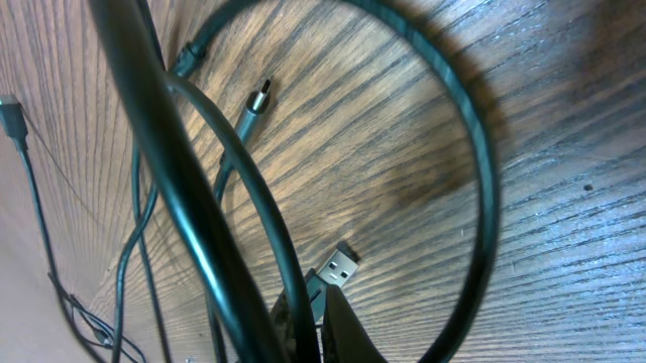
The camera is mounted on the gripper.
Question: Report the depth value at the point at (67, 272). [cm] No need to be exact. Tell me briefly.
Answer: 52 centimeters, roughly.

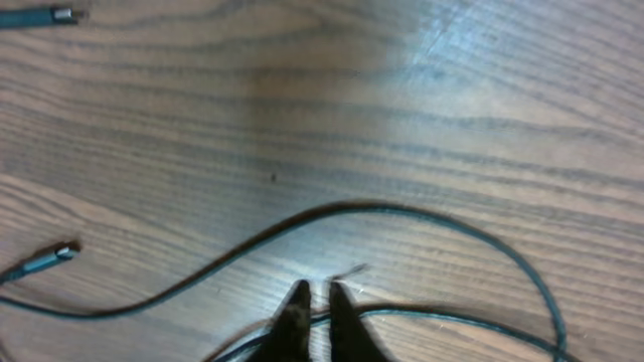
Question: Report the depth value at the point at (440, 126). [cm] No need to be exact. Tell me briefly.
Answer: 15 centimeters, roughly.

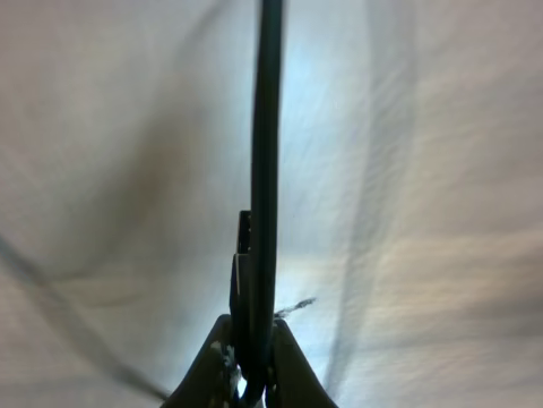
Question: Report the depth value at the point at (163, 351). [cm] No need to be exact. Tell me briefly.
Answer: 25 centimeters, roughly.

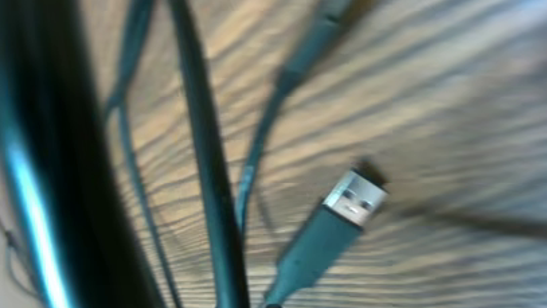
Question: Report the depth value at the point at (446, 304). [cm] No need to be exact. Tell me briefly.
Answer: 13 centimeters, roughly.

